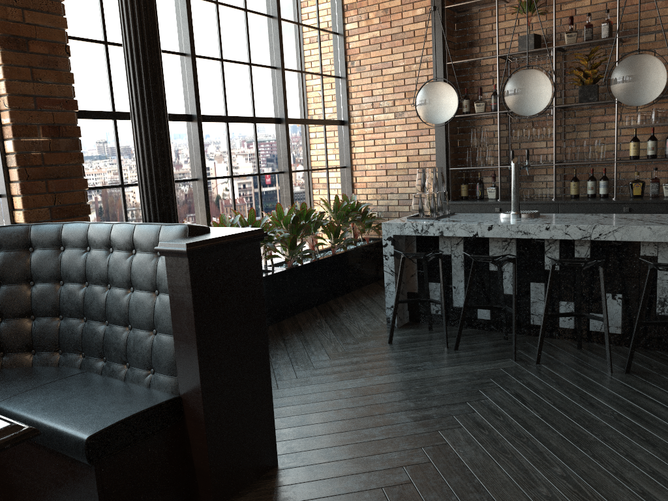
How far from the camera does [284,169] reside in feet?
20.2

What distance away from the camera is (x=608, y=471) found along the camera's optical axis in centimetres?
257

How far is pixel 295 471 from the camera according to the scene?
2.73 meters

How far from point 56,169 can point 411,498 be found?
3.05 meters

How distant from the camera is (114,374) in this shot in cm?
269

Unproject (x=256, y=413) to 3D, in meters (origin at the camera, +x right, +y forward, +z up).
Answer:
(-0.36, 2.65, -0.75)

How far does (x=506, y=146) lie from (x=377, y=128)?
4.92ft

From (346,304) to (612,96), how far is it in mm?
3377

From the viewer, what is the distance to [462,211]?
20.8 ft

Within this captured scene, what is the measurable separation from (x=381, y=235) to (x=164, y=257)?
186 inches

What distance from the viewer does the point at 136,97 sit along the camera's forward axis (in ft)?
10.3

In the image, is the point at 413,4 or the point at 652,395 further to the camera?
the point at 413,4

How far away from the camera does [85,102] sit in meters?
4.25

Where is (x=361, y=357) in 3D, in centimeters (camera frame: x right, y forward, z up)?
(20, 422, -78)

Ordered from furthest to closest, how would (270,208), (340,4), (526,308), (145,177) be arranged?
(340,4), (270,208), (526,308), (145,177)

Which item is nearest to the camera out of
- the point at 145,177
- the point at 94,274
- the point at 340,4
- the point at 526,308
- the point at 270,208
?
the point at 94,274

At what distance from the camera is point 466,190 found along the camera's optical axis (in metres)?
6.56

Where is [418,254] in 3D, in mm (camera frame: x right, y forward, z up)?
(625, 4282, -27)

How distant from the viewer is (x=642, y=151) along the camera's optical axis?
18.7 feet

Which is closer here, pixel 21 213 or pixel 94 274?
pixel 94 274

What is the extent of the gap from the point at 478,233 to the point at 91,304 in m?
2.77

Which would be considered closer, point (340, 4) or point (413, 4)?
point (413, 4)

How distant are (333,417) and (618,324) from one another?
2217 millimetres
